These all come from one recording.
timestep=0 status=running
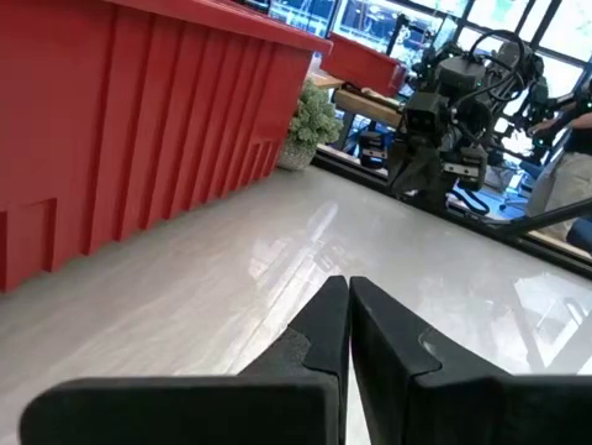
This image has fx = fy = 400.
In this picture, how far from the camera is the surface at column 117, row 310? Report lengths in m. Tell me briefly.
Close to 0.290 m.
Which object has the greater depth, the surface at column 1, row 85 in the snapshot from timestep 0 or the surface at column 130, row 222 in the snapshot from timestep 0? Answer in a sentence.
The surface at column 130, row 222 in the snapshot from timestep 0 is the farther one.
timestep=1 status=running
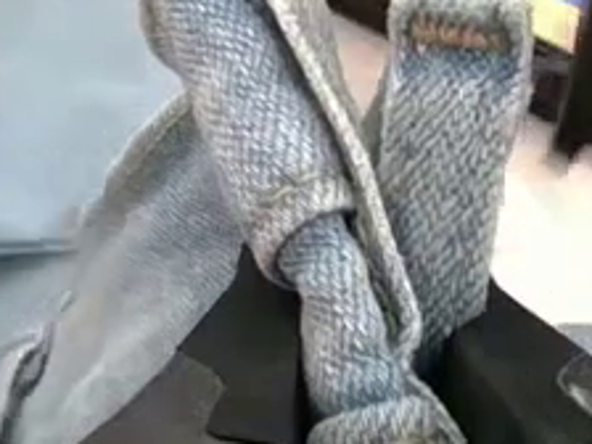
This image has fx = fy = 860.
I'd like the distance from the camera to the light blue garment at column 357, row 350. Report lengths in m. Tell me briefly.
Maybe 0.077 m.
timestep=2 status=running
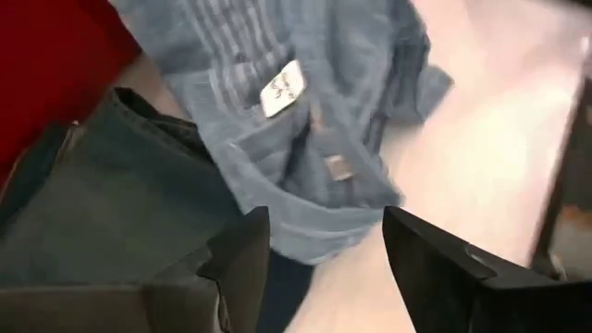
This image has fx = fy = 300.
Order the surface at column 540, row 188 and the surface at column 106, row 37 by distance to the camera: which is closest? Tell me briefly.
Going with the surface at column 106, row 37.
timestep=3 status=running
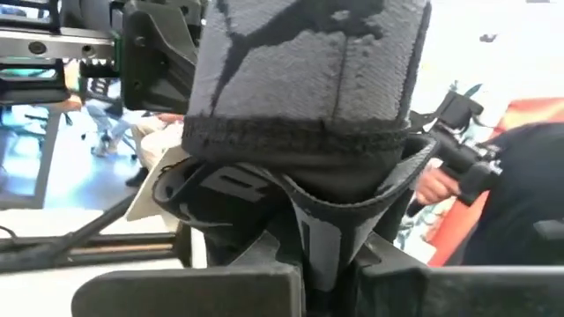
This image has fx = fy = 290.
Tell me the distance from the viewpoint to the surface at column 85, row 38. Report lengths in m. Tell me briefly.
That's 0.154 m.
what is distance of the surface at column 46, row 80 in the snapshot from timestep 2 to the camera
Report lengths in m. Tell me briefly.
Maybe 0.308 m.
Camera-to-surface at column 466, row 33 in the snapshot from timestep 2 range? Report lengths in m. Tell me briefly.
0.447 m from the camera.
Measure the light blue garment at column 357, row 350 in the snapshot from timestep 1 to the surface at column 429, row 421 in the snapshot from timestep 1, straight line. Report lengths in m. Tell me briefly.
Straight line: 0.008 m.
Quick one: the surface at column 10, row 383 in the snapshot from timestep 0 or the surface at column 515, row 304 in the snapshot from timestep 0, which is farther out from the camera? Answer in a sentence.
The surface at column 515, row 304 in the snapshot from timestep 0 is the more distant one.
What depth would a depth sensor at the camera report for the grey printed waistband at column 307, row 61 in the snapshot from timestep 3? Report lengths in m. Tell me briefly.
The depth is 0.059 m.
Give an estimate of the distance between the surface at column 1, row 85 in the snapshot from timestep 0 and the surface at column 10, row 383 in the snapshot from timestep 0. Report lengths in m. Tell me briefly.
0.155 m or so.
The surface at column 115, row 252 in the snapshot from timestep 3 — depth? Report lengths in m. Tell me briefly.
Maybe 0.523 m.
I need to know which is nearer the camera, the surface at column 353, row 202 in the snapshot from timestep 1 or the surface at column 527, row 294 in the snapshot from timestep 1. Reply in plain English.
Going with the surface at column 353, row 202 in the snapshot from timestep 1.
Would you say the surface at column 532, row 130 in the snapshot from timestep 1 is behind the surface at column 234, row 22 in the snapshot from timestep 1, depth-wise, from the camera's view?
Yes
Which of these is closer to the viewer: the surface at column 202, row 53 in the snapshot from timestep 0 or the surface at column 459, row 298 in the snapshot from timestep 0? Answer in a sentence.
The surface at column 202, row 53 in the snapshot from timestep 0 sits closer.
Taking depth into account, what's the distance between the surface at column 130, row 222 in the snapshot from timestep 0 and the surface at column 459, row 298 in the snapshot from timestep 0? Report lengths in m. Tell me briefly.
They're about 0.372 m apart.
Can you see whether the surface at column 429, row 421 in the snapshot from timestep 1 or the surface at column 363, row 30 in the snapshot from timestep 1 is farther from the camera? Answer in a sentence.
The surface at column 363, row 30 in the snapshot from timestep 1 is the more distant one.
